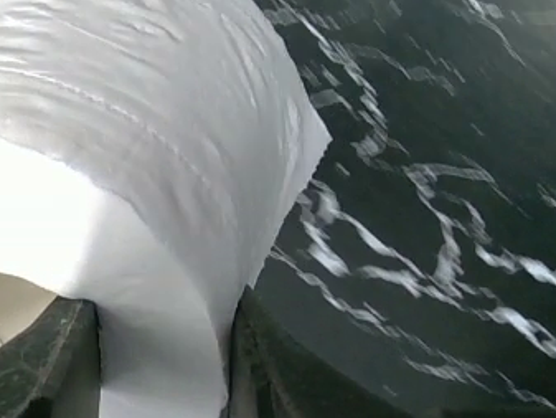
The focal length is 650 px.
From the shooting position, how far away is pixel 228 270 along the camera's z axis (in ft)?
0.41

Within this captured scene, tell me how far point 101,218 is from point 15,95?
1.02 inches

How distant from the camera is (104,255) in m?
0.11

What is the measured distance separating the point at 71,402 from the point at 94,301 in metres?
0.04

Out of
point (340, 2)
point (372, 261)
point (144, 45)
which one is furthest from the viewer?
point (372, 261)

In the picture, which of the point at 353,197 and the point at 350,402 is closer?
the point at 350,402

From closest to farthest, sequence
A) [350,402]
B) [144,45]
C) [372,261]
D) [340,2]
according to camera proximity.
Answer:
[350,402]
[144,45]
[340,2]
[372,261]

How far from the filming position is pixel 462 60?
1.097ft

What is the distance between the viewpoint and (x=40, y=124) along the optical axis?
0.10 metres

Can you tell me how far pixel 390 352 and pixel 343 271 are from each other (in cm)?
6.2

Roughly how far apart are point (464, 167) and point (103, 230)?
0.28m

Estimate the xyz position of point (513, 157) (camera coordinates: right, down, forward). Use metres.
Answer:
(0.118, -0.026, 0.351)

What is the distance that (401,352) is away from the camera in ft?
1.35

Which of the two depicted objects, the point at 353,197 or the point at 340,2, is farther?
the point at 353,197

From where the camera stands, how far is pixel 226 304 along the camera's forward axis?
4.87 inches

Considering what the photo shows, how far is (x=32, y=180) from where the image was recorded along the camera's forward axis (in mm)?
103

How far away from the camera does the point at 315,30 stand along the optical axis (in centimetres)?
33.8

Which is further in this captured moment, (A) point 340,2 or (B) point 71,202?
(A) point 340,2

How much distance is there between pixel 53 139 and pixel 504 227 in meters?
0.31

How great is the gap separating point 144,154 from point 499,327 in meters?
0.33

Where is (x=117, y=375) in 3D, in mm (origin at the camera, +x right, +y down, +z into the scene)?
(-22, 23, 87)

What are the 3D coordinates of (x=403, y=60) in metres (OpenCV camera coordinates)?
(0.062, -0.074, 0.338)

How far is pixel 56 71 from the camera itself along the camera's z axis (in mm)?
112
